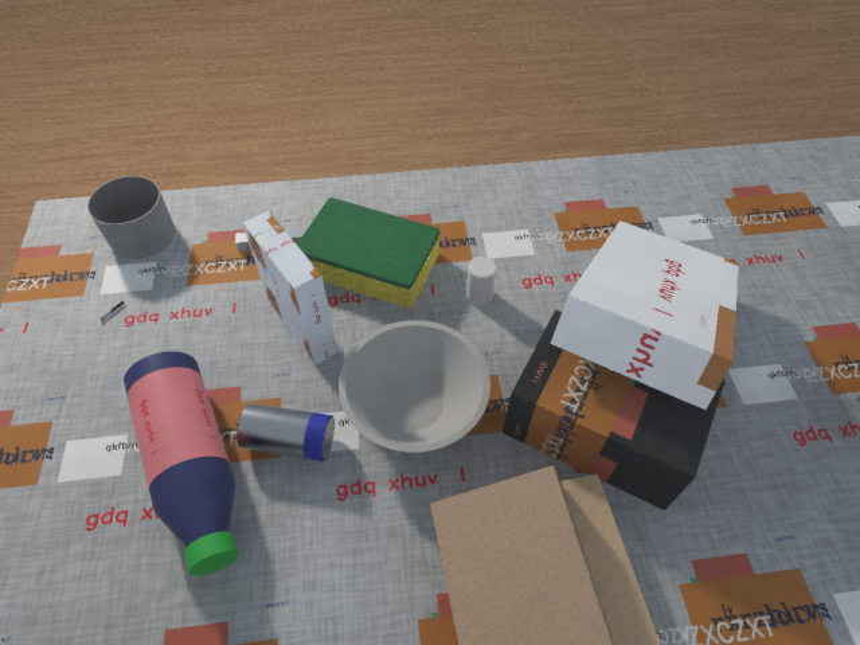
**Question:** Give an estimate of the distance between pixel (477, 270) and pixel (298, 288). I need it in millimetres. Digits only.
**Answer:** 154

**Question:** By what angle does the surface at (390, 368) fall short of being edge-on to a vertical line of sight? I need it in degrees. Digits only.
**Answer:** 41

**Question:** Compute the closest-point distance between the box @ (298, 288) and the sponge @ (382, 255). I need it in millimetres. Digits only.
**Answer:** 20

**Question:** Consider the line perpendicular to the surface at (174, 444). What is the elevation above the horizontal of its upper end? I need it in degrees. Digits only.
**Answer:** 89

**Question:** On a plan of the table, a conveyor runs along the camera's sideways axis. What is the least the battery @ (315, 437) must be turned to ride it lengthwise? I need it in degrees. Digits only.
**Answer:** 9

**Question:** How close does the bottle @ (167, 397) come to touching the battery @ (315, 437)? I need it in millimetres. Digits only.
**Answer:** 9

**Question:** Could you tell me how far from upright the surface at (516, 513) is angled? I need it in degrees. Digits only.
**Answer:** 71

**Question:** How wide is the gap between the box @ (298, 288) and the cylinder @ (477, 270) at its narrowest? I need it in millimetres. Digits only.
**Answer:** 120

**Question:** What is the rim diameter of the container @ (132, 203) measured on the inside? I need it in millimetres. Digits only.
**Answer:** 58

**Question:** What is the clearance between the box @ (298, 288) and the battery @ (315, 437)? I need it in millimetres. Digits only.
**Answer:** 50

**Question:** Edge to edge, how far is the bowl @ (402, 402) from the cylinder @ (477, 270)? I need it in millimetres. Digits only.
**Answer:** 56

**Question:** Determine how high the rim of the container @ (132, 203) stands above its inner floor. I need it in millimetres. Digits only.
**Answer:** 40

